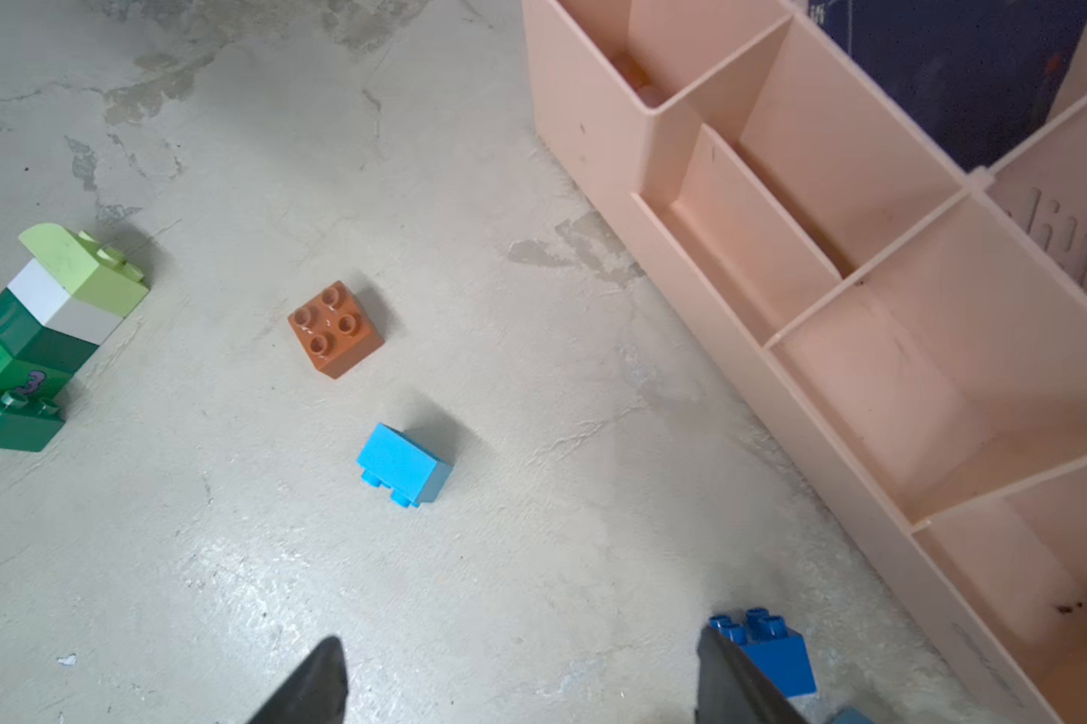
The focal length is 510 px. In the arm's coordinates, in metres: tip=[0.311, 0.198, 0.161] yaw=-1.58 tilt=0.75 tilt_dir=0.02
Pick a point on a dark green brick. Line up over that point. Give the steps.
Dark green brick: pixel (39, 344)
Where the gripper would land: (532, 605)
Offset right in the picture ≈ -0.243 m
Offset up in the picture ≈ 0.110 m
Picture right, in the arm's axes = (cos(yaw), sin(yaw)) = (cos(-1.58), sin(-1.58)) = (-0.009, -1.000)
Picture up, in the arm's axes = (-sin(yaw), cos(yaw)) = (1.000, -0.009)
Move = offset right * picture right + offset up * picture up = -0.243 * (-0.009, -1.000) + 0.110 * (1.000, -0.009) = (0.112, 0.242) m
Target = tip + move = (0.311, 0.198) + (0.112, 0.242) = (0.423, 0.440) m
Length of the move = sqrt(0.112^2 + 0.242^2) = 0.267 m
Lined up before the move (within 0.02 m)? 0.267 >= 0.02, so no
